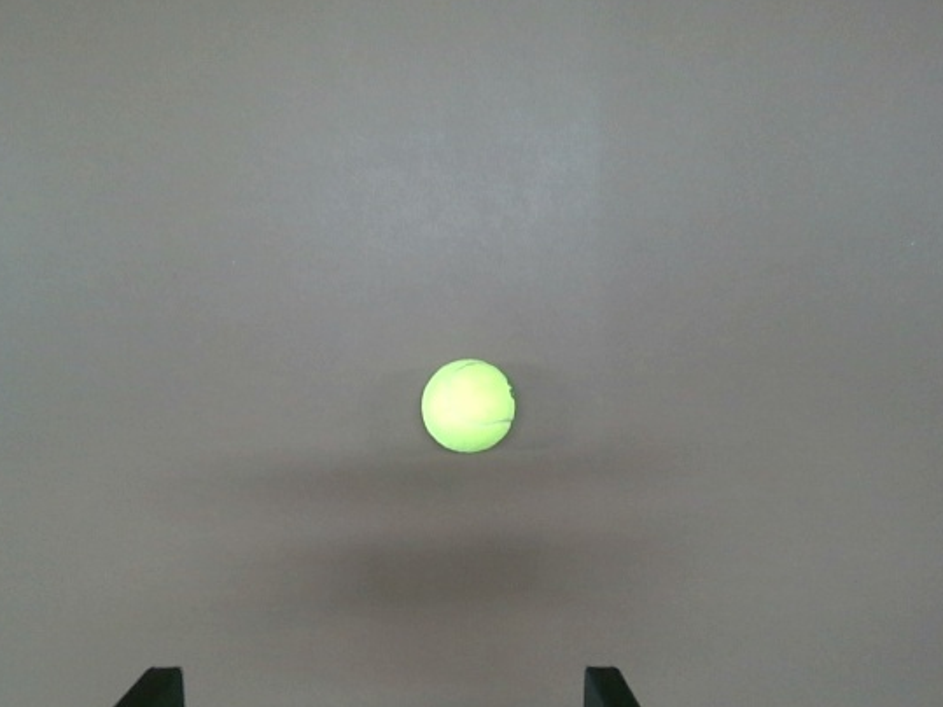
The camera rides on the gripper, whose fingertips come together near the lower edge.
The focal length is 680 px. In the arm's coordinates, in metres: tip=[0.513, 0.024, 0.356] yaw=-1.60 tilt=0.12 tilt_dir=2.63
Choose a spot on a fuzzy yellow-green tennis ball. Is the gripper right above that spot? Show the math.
Fuzzy yellow-green tennis ball: pixel (468, 396)
Where the gripper would land: (440, 420)
Error right in the image ≈ 0.019 m
Error up in the image ≈ 0.018 m
Image right, in the arm's axes = (cos(yaw), sin(yaw)) = (cos(-1.60), sin(-1.60)) = (-0.029, -1.000)
Image up, in the arm's axes = (-sin(yaw), cos(yaw)) = (1.000, -0.029)
Move = error right * image right + error up * image up = 0.019 * (-0.029, -1.000) + 0.018 * (1.000, -0.029) = (0.017, -0.020) m
Goal = tip + move = (0.513, 0.024) + (0.017, -0.020) = (0.530, 0.004) m
Length of the move = sqrt(0.017^2 + (-0.020)^2) = 0.026 m
Lined up (within 0.02 m)? 0.026 >= 0.02, so no
